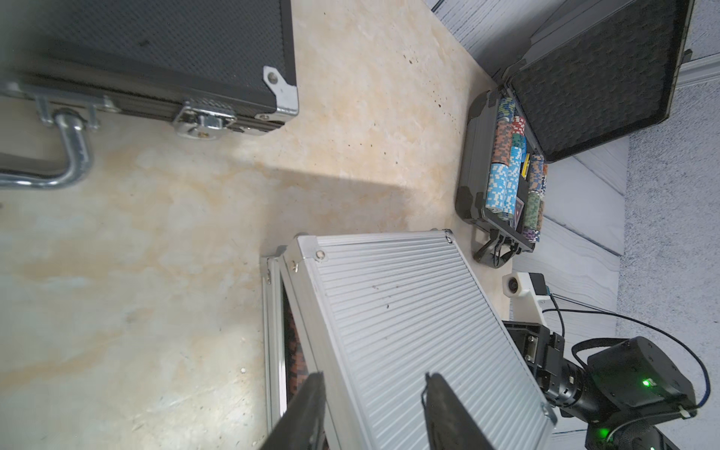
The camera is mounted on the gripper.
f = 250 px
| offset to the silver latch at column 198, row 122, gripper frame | left by 0.092 meters, up by 0.074 meters, forward by 0.089 meters |
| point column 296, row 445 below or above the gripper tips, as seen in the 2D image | below |
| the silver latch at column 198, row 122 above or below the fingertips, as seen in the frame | above |
